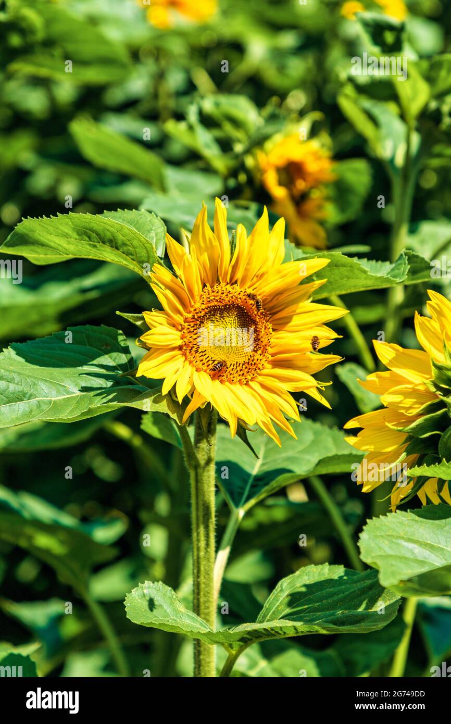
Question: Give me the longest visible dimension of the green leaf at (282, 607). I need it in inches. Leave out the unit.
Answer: 8.1

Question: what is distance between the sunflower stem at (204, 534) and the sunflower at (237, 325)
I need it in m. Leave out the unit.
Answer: 0.171

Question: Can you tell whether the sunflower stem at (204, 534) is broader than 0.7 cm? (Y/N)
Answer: Y.

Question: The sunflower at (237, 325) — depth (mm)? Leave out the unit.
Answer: 1022

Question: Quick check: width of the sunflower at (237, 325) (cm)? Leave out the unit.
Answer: 19.5

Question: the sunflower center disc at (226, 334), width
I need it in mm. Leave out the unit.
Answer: 72

